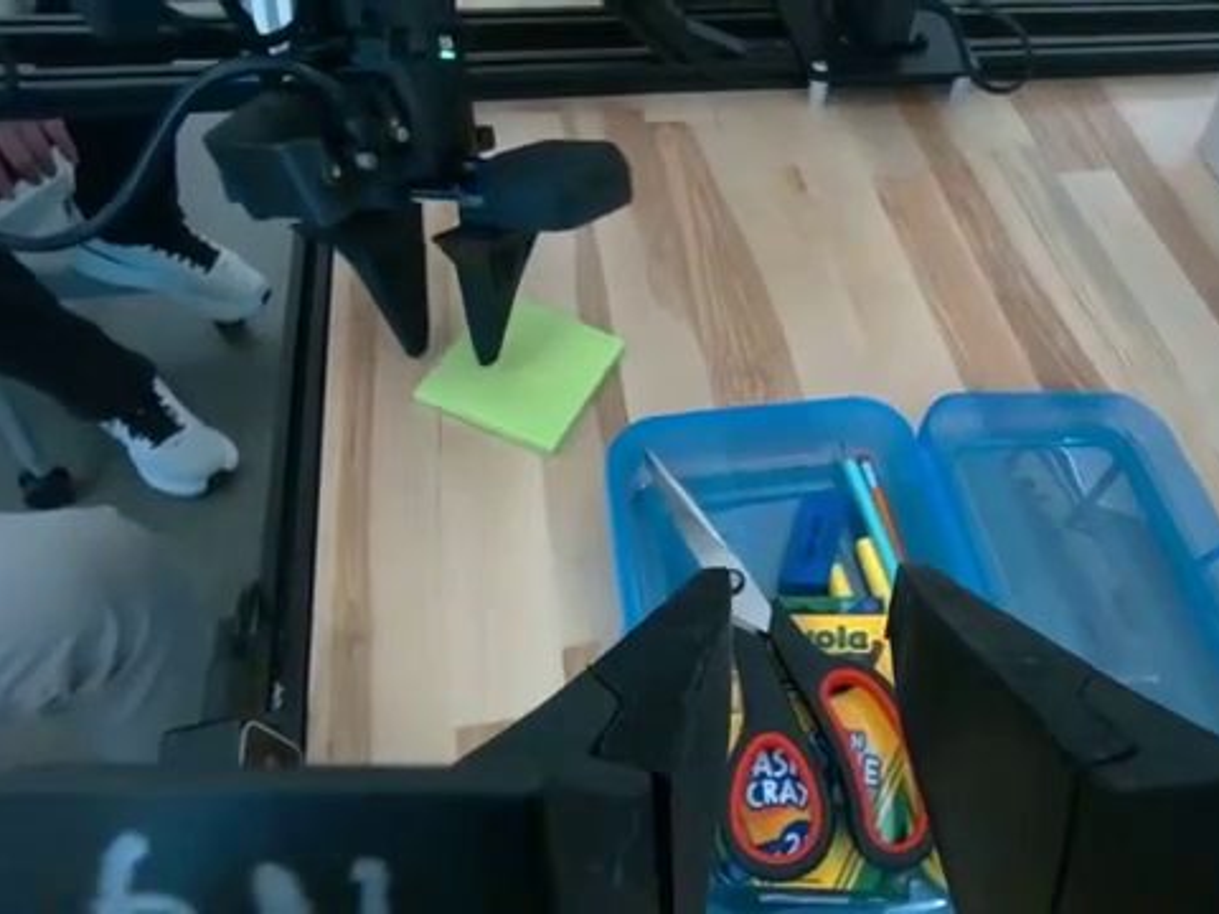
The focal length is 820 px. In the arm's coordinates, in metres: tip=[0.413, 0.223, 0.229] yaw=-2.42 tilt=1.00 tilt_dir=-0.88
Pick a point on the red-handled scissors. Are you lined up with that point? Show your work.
Red-handled scissors: pixel (786, 765)
Going straight down, the gripper lands at: (738, 868)
Offset right in the image: about 0.017 m
Offset up in the image: about 0.033 m
Image right, in the arm's axes = (cos(yaw), sin(yaw)) = (cos(-2.42), sin(-2.42)) = (-0.751, -0.661)
Image up, in the arm's axes = (-sin(yaw), cos(yaw)) = (0.661, -0.751)
Move = offset right * image right + offset up * image up = 0.017 * (-0.751, -0.661) + 0.033 * (0.661, -0.751) = (0.009, -0.036) m
Target = tip + move = (0.413, 0.223) + (0.009, -0.036) = (0.422, 0.187) m
Length of the move = sqrt(0.009^2 + (-0.036)^2) = 0.037 m
Lined up (within 0.02 m)? 0.037 >= 0.02, so no
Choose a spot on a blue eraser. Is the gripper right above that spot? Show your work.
Blue eraser: pixel (819, 519)
Going straight down, the gripper lands at: (738, 868)
Offset right in the image: about 0.039 m
Offset up in the image: about 0.150 m
Image right, in the arm's axes = (cos(yaw), sin(yaw)) = (cos(-2.42), sin(-2.42)) = (-0.751, -0.661)
Image up, in the arm's axes = (-sin(yaw), cos(yaw)) = (0.661, -0.751)
Move = offset right * image right + offset up * image up = 0.039 * (-0.751, -0.661) + 0.150 * (0.661, -0.751) = (0.070, -0.138) m
Target = tip + move = (0.413, 0.223) + (0.070, -0.138) = (0.483, 0.085) m
Length of the move = sqrt(0.070^2 + (-0.138)^2) = 0.155 m
Lined up (within 0.02 m)? 0.155 >= 0.02, so no
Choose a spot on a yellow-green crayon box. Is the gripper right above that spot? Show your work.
Yellow-green crayon box: pixel (846, 635)
Going straight down, the gripper lands at: (738, 868)
Offset right in the image: about 0.042 m
Offset up in the image: about 0.083 m
Image right, in the arm's axes = (cos(yaw), sin(yaw)) = (cos(-2.42), sin(-2.42)) = (-0.751, -0.661)
Image up, in the arm's axes = (-sin(yaw), cos(yaw)) = (0.661, -0.751)
Move = offset right * image right + offset up * image up = 0.042 * (-0.751, -0.661) + 0.083 * (0.661, -0.751) = (0.023, -0.090) m
Target = tip + move = (0.413, 0.223) + (0.023, -0.090) = (0.436, 0.133) m
Length of the move = sqrt(0.023^2 + (-0.090)^2) = 0.093 m
Lined up (within 0.02 m)? 0.093 >= 0.02, so no
